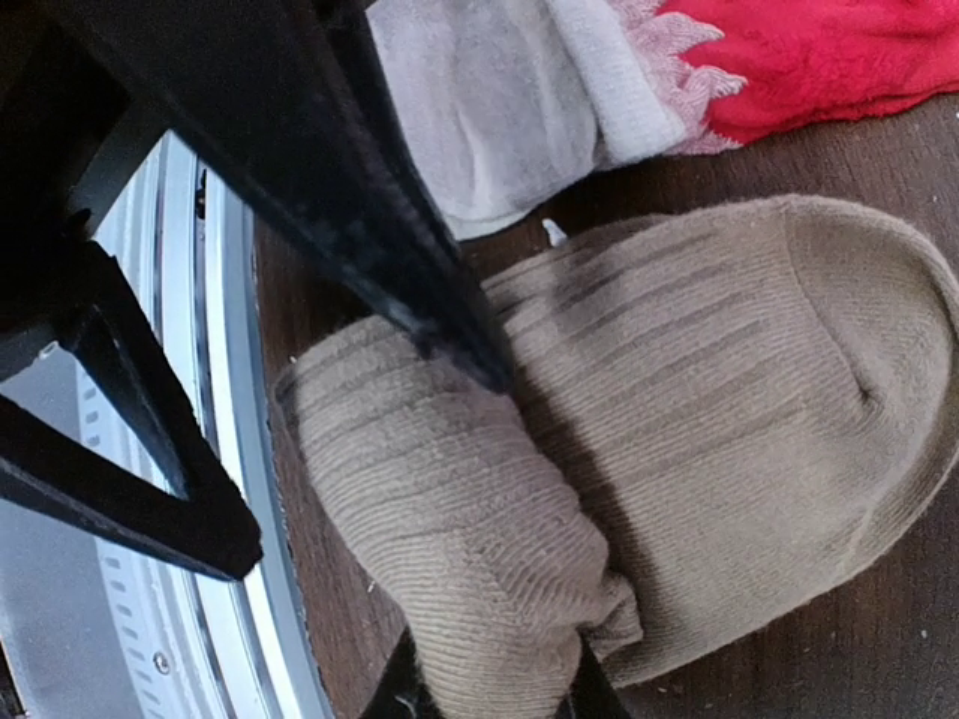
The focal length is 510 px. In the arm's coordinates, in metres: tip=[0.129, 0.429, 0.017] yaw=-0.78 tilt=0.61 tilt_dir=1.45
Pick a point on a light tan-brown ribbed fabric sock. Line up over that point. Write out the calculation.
Light tan-brown ribbed fabric sock: pixel (737, 393)
Where the gripper would land: (515, 606)
Gap right in the image: about 0.045 m
Gap up in the image: about 0.047 m
Image right, in the arm's axes = (cos(yaw), sin(yaw)) = (cos(-0.78), sin(-0.78)) = (0.711, -0.703)
Image up, in the arm's axes = (-sin(yaw), cos(yaw)) = (0.703, 0.711)
Move = gap right * image right + gap up * image up = 0.045 * (0.711, -0.703) + 0.047 * (0.703, 0.711) = (0.065, 0.002) m
New position = tip + move = (0.129, 0.429) + (0.065, 0.002) = (0.194, 0.431) m
Distance to move = sqrt(0.065^2 + 0.002^2) = 0.065 m
Lined up before the move (within 0.02 m)? 0.065 >= 0.02, so no
